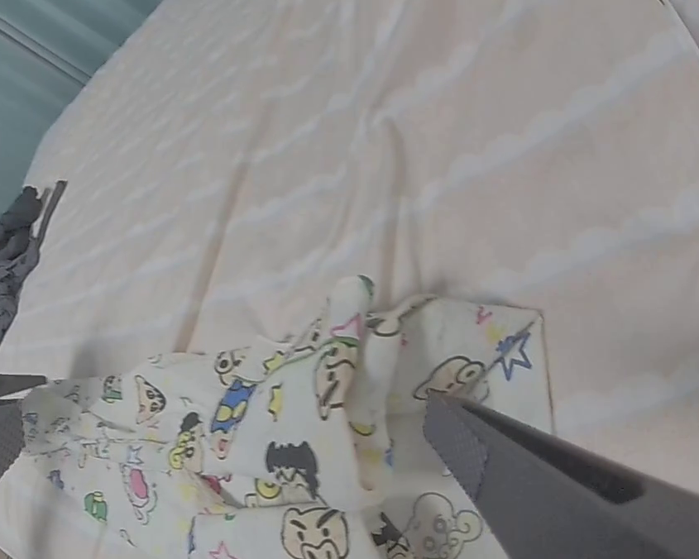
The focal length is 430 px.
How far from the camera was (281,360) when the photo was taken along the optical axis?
285mm

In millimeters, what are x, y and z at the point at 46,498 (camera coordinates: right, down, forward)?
(-358, 303, 437)

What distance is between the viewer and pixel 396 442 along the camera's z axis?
25.5 cm

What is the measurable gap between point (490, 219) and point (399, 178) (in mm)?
72

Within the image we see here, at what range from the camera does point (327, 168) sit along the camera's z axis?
369 mm

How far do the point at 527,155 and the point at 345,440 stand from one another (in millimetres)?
190

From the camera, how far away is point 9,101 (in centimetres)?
144.4

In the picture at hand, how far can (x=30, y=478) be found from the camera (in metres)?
0.473

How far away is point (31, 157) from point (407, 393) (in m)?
2.367

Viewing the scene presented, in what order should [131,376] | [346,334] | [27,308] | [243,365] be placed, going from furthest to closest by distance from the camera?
[27,308]
[131,376]
[243,365]
[346,334]

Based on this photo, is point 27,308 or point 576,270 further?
point 27,308

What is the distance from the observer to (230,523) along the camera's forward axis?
258 mm

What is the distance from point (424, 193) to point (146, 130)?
0.613m

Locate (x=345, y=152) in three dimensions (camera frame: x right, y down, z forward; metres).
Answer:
(-0.001, -0.106, 0.358)

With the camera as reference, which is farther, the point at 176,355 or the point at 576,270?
the point at 176,355

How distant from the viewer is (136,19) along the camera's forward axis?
1.311 meters

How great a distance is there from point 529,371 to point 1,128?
2.366m

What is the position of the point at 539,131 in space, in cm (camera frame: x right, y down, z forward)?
(11.9, -8.3, 25.2)

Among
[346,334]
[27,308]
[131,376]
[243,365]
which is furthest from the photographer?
[27,308]

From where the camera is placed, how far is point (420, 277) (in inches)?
11.33

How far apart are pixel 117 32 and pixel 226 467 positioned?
5.702 ft

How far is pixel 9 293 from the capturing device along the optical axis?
31.56 inches
